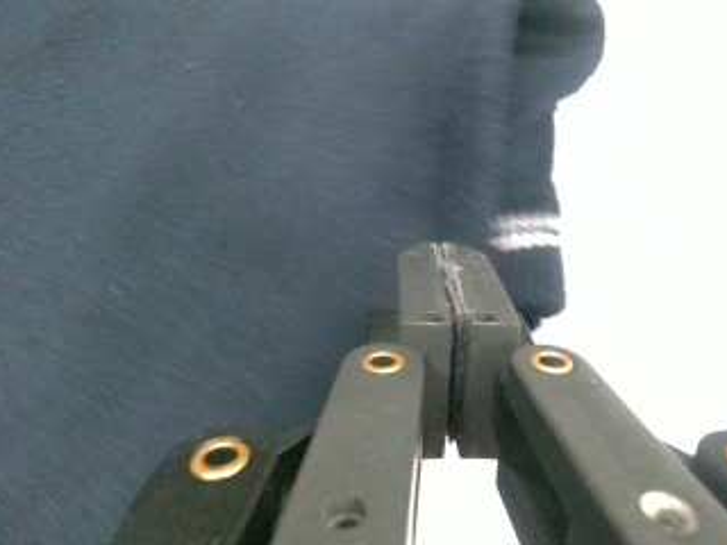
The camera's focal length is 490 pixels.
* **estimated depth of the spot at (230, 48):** 18.5 cm
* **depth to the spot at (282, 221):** 15.0 cm
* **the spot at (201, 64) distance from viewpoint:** 18.0 cm
